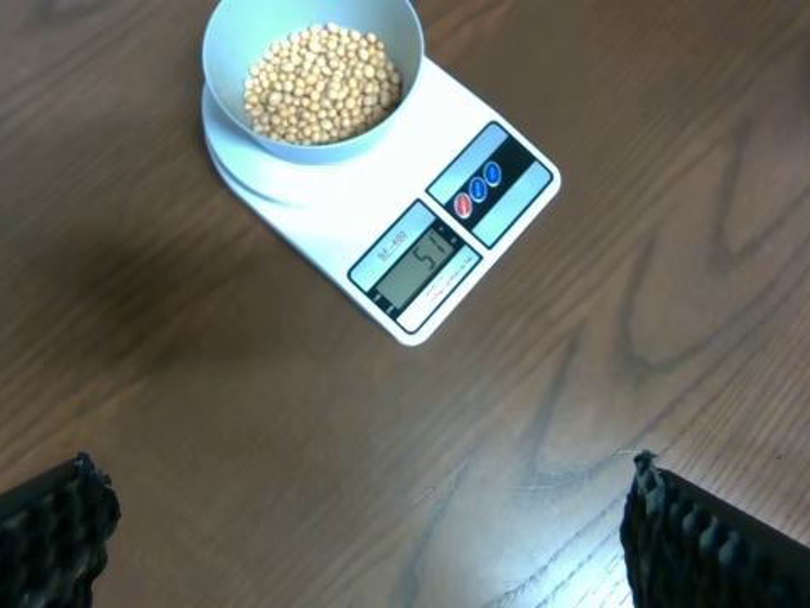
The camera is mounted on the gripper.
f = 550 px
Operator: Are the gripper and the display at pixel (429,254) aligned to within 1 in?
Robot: No.
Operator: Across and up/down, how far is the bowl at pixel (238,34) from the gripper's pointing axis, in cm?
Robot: Left 7.8 cm; up 7.4 cm.
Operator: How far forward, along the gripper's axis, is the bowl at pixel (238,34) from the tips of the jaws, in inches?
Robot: Approx. 11.2 in.
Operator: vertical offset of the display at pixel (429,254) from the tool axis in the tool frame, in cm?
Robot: Down 4.9 cm.
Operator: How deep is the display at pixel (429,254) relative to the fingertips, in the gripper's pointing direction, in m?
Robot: Approx. 0.248 m.
